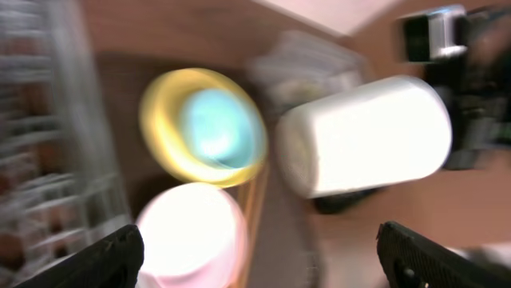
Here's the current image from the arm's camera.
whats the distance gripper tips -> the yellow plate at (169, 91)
31.9 cm
